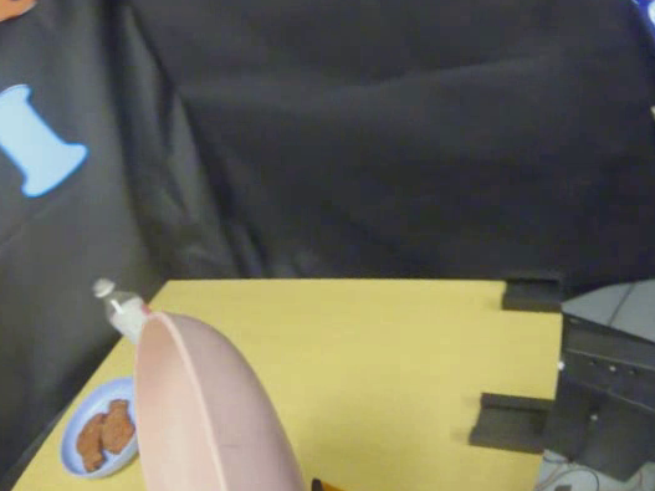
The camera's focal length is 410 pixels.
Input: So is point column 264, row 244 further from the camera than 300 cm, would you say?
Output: No.
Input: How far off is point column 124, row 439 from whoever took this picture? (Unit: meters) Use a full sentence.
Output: The distance between the lens and point column 124, row 439 is 0.483 m.
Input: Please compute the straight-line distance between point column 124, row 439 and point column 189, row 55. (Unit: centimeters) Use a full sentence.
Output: The actual distance between point column 124, row 439 and point column 189, row 55 is close to 111.7 cm.
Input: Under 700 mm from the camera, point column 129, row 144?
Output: No.
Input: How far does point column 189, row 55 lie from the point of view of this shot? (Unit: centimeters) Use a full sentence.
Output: Relative to the camera, point column 189, row 55 sits at a depth of 101.9 cm.
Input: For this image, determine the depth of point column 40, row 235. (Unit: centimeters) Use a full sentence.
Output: The estimated depth of point column 40, row 235 from the camera is 76.8 cm.
